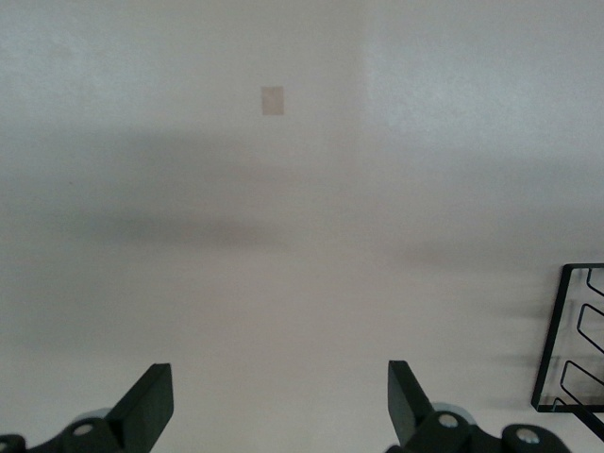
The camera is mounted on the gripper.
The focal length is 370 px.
<question>How much distance separates the camera from the holder near 552,341? Answer in a sentence.</question>
<answer>The camera sees the holder near 552,341 at a depth of 0.495 meters.</answer>
<question>Looking at this photo, is the point at 409,142 farther from the camera than the point at 7,327? Write 1 for yes and 0 for no.</question>
<answer>0</answer>
<question>Camera-to-point at 517,292 range? Answer in a sentence.</question>
<answer>The point at 517,292 sits 0.475 meters from the camera.</answer>
<question>Give me the direct distance from the holder near 552,341 to the point at 517,292. Answer in a sentence.</question>
<answer>The actual distance between the holder near 552,341 and the point at 517,292 is close to 0.095 meters.</answer>
<question>Checking: how far is the point at 340,156 from the point at 7,327? Answer in a sentence.</question>
<answer>The real-world distance between the point at 340,156 and the point at 7,327 is approximately 0.486 meters.</answer>
<question>Tell me if the point at 340,156 is beyond 0.88 meters from the camera. Write 1 for yes and 0 for no.</question>
<answer>0</answer>
<question>depth from camera for the point at 185,251
Answer in a sentence.</question>
<answer>Looking through the camera, the point at 185,251 is about 0.451 meters away.</answer>
